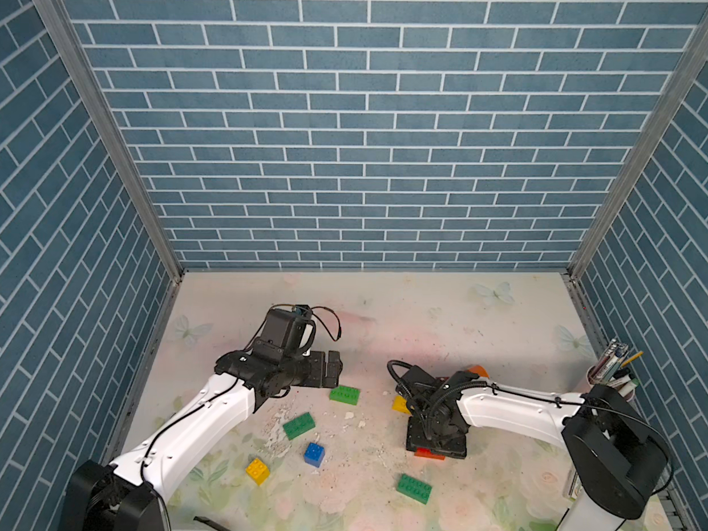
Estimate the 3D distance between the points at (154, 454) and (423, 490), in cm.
55.0
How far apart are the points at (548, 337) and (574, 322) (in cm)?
11.6
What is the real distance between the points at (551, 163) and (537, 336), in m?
0.431
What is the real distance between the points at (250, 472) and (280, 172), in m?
0.684
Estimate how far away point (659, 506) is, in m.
0.833
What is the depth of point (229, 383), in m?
0.556
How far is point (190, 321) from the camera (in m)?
1.116
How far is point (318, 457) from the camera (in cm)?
85.8
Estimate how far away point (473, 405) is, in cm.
61.7
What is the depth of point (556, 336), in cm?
109.6
